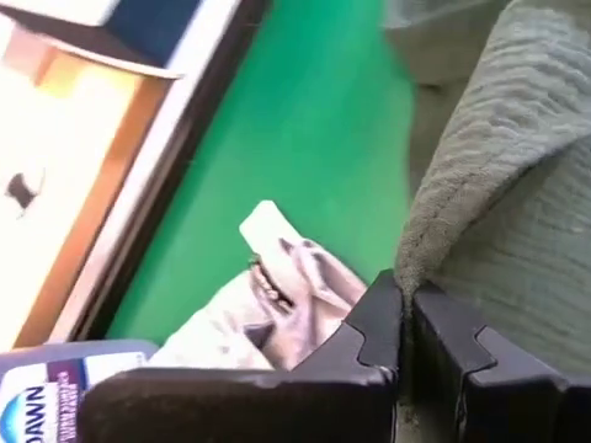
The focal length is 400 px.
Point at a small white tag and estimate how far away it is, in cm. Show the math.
Location: (265, 228)
Edge pixels: (249, 245), (284, 218)
Size in the image = sqrt((284 - 249)^2 + (245 - 218)^2) = 44 px
True size ≈ 3.6 cm
Depth = focal length * true size / size in the image = 400 * 3.6 / 44 = 32.7 cm
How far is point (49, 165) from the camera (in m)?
0.416
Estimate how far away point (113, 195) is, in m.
0.399
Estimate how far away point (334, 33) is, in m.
0.351
